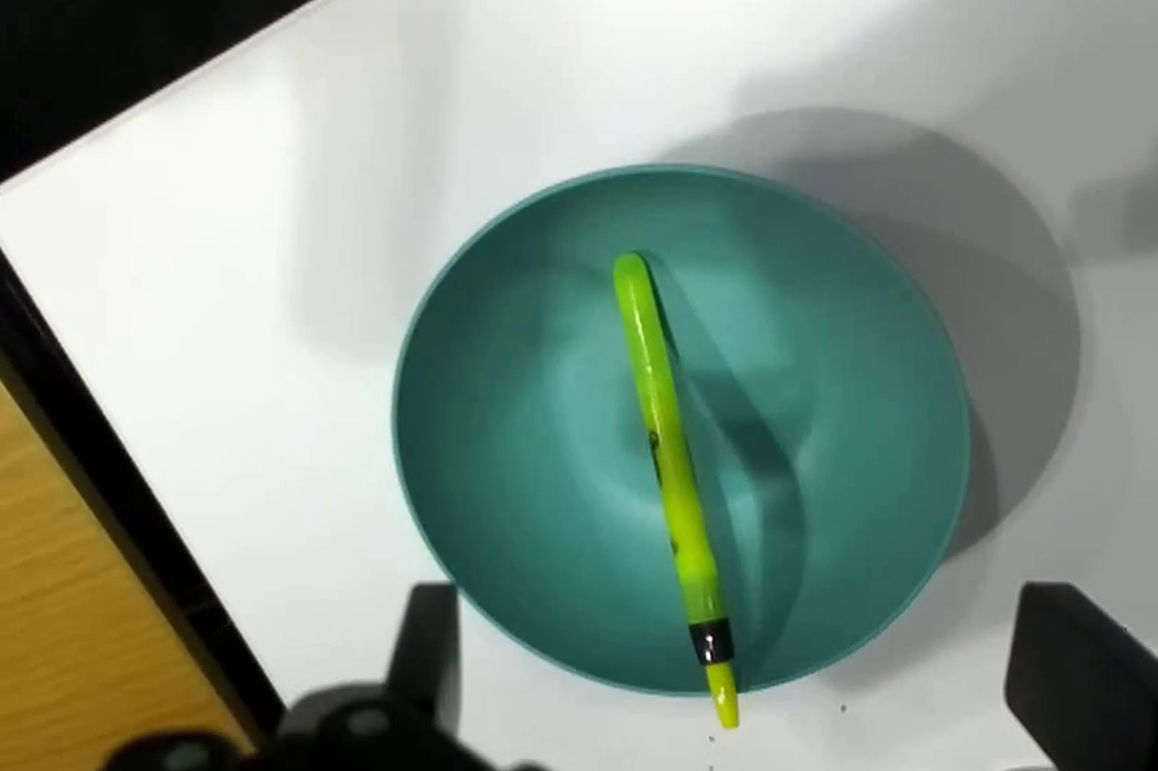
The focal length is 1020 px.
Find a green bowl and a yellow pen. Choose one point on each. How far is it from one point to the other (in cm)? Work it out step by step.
Green bowl: at (518, 420), depth ~ 37.0 cm
Yellow pen: at (678, 490), depth ~ 35.3 cm
Gap across the image ~ 6.1 cm
Depth gap = 37.0 - 35.3 = 1.7 cm
Straight-line distance = sqrt(gap across the image**2 + depth gap**2) = sqrt(6.1**2 + 1.7**2) = 6.3 cm
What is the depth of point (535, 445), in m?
0.375
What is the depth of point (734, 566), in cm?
37.1
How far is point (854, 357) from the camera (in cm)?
33.6
